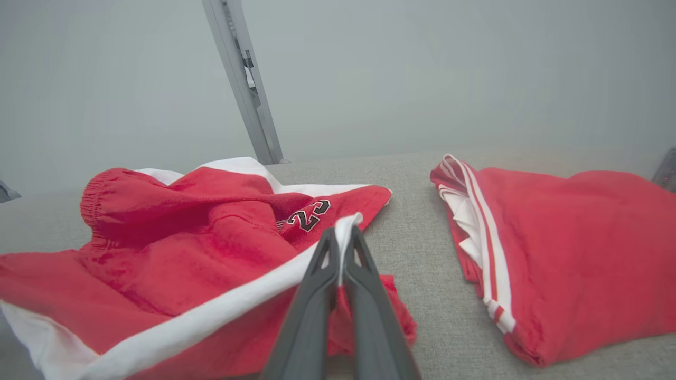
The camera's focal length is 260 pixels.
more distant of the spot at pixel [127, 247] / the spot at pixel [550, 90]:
the spot at pixel [550, 90]
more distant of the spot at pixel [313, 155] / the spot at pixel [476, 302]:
the spot at pixel [313, 155]
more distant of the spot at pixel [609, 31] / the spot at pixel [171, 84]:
the spot at pixel [171, 84]
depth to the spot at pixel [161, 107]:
61.2 centimetres
